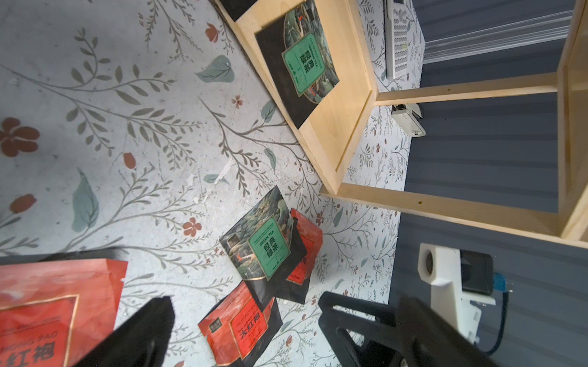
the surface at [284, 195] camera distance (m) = 0.261
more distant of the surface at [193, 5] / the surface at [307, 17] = surface at [307, 17]
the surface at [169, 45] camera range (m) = 0.151
